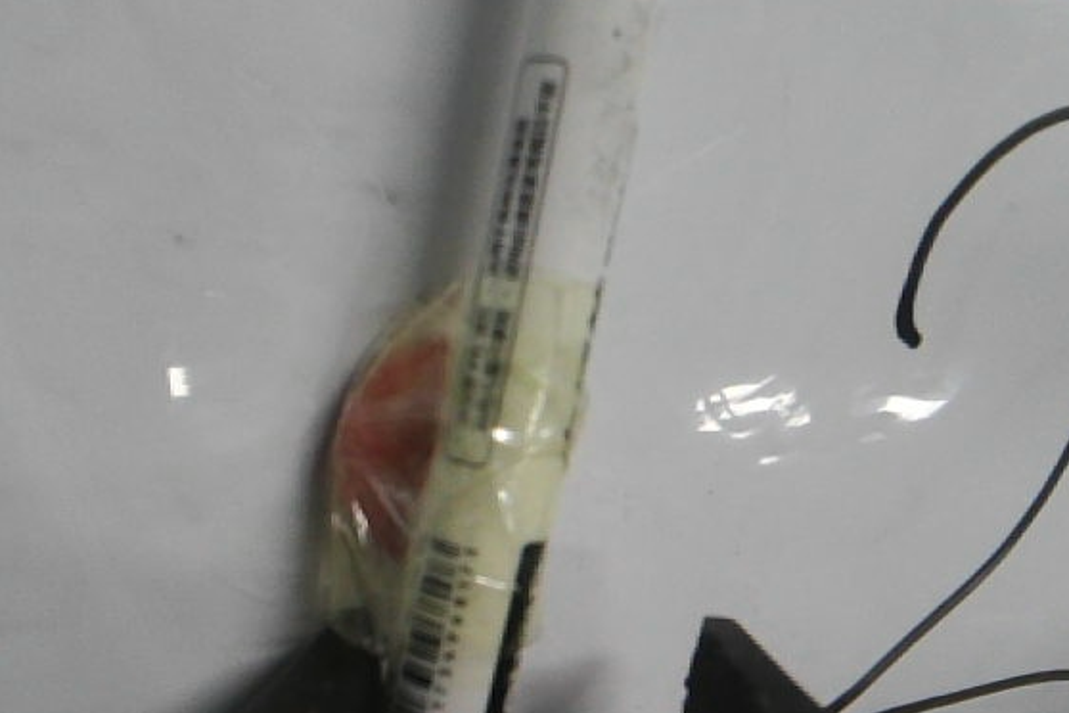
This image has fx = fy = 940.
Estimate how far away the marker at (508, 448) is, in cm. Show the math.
Actual size ≈ 1.4 cm
Edge pixels: (438, 434), (566, 460)
Size in the image = √((566 − 438)² + (460 − 434)²) = 131 px
Distance = focal length × actual size ÷ size in the image = 940 × 1.4 ÷ 131 = 10.0 cm
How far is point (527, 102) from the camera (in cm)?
9.3
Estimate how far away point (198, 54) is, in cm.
10.6
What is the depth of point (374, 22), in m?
0.113
